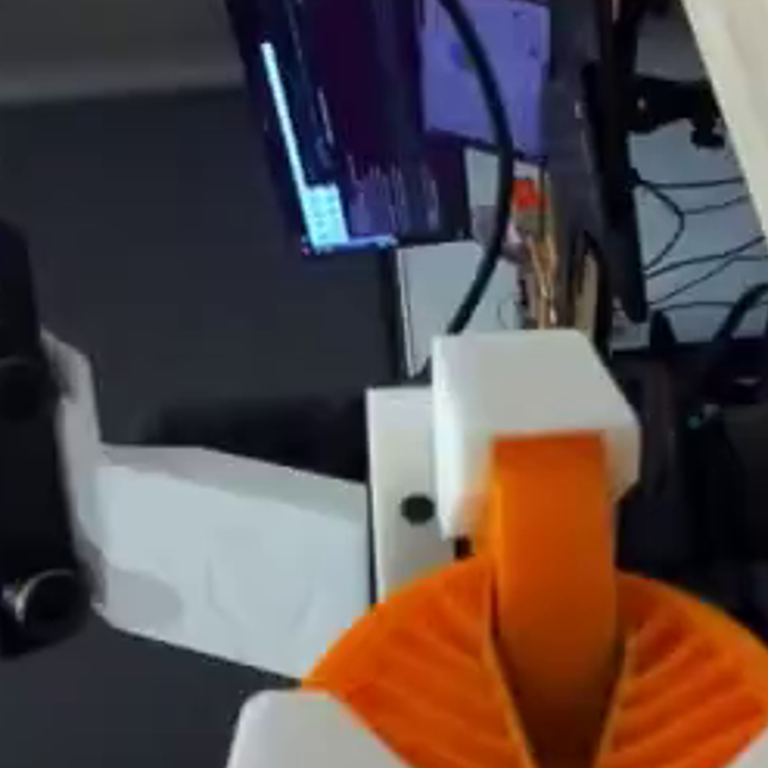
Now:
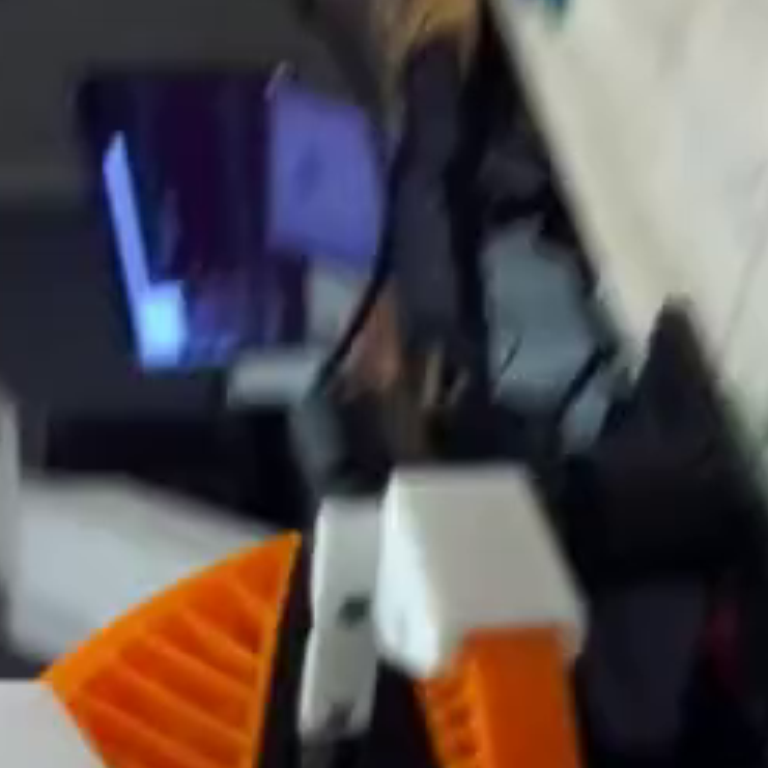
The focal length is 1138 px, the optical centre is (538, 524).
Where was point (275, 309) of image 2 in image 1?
[433, 202]
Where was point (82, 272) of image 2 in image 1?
[247, 161]
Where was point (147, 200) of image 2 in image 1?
[301, 89]
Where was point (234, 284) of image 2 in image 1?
[390, 183]
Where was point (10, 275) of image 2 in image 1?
[181, 168]
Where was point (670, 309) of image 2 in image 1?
out of view
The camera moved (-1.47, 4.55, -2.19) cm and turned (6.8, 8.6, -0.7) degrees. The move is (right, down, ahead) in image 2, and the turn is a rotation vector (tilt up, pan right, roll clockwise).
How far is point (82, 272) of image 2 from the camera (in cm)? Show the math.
Match in image 1: (247, 161)
Lens distortion: small
With the camera's turn undone = (247, 161) rotated by (-6.8, -8.6, 0.7) degrees = (72, 286)
Parallax in y = 286 − 272 = 14 px
Pixels from centre = 286 − 524 = -238 px
Depth = (focal length × move down − pixels from centre × move ahead) ÷ parallax = (1138 × 4.55 − (-238) × (-2.19)) ÷ 14 = (5177.9 − 521.22) ÷ 14 = 4656.68 ÷ 14 = 332.6 cm
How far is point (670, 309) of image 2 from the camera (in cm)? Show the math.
Match in image 1: out of view, so can't triangulate
Depth ≈ 54.3 cm
